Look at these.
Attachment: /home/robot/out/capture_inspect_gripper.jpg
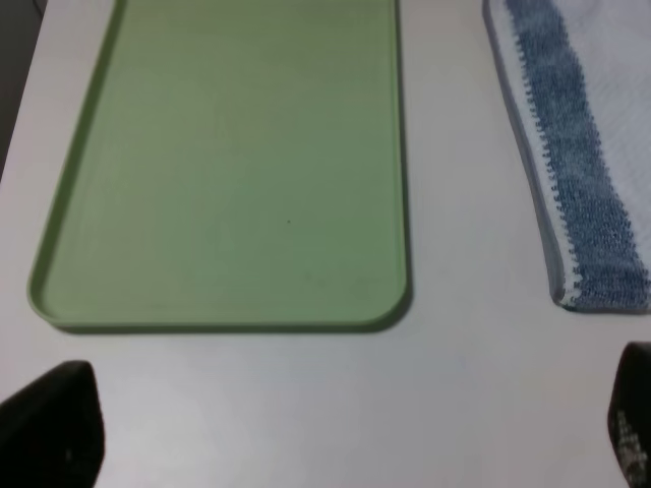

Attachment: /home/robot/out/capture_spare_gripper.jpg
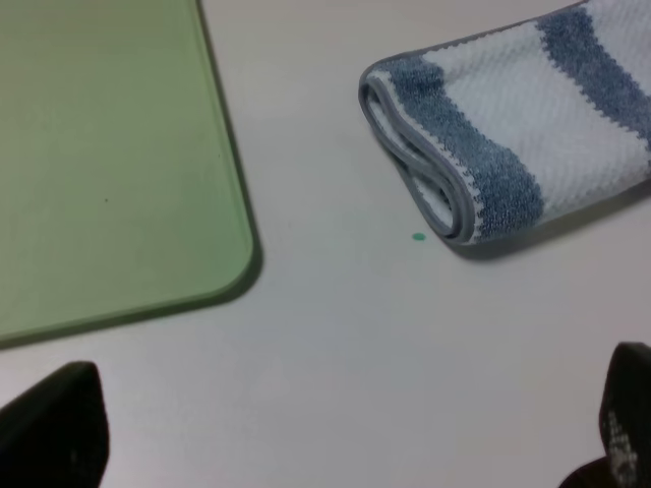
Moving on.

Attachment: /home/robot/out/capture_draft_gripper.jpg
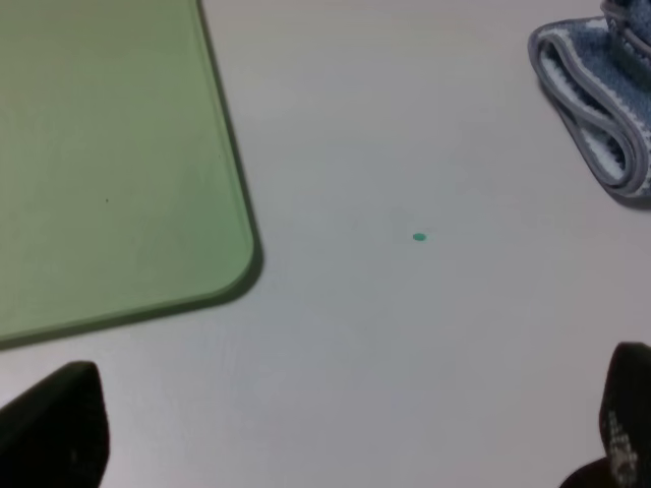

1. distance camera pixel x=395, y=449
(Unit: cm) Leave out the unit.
33.4
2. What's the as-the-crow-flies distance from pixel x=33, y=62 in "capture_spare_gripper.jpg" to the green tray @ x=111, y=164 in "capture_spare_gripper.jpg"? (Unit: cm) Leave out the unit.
11.4
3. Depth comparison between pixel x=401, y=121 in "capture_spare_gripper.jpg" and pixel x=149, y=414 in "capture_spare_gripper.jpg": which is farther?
pixel x=401, y=121 in "capture_spare_gripper.jpg"
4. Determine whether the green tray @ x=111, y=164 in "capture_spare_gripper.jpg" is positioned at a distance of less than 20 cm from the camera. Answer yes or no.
No.
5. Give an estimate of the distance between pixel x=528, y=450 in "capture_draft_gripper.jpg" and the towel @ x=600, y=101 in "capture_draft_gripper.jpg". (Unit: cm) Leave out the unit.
23.8
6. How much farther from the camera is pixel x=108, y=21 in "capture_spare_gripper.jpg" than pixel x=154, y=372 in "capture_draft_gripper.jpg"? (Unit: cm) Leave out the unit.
13.4
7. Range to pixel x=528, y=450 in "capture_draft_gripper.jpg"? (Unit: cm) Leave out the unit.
33.9
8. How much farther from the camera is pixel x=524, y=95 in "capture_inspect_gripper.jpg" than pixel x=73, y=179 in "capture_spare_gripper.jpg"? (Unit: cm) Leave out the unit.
9.9
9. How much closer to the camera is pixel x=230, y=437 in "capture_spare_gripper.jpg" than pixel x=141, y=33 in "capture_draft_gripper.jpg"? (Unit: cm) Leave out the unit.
14.6
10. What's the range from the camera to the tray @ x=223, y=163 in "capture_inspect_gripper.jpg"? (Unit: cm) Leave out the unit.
47.9
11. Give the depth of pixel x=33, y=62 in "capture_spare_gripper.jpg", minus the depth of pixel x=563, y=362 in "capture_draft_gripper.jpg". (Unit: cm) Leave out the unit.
8.6
